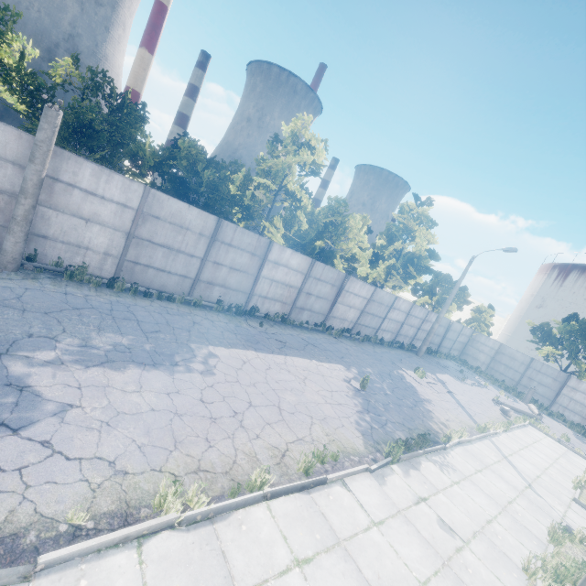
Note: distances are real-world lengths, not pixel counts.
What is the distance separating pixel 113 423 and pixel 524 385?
35.9 metres

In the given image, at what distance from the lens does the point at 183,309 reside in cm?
1144

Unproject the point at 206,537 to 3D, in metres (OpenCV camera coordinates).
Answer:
(-1.18, 3.33, 4.00)

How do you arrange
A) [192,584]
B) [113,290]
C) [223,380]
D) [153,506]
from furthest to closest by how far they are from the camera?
[113,290], [223,380], [153,506], [192,584]

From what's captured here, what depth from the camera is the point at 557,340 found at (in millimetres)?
28969

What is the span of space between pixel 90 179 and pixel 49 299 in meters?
4.14

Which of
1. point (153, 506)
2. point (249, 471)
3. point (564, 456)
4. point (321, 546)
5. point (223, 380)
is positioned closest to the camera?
point (153, 506)

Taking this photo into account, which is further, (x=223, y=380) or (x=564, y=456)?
(x=564, y=456)

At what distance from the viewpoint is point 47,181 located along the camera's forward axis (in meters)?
8.91

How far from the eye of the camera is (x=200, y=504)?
4387 millimetres

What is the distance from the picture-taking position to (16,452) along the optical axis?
13.0 ft

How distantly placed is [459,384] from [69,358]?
2259 centimetres

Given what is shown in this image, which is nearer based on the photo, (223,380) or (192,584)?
(192,584)

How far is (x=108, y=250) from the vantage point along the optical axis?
10484mm

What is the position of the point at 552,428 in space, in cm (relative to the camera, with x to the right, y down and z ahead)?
(1793, 939, 2023)

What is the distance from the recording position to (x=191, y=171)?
1427 centimetres

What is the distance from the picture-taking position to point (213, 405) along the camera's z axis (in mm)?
6719

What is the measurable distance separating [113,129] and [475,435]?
68.5 feet

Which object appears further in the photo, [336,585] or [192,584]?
[336,585]

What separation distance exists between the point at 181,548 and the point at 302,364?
25.7ft

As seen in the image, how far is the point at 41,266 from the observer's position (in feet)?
29.6

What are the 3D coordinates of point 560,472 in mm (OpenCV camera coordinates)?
(11504, 7729, 12586)

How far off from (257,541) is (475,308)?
37356mm
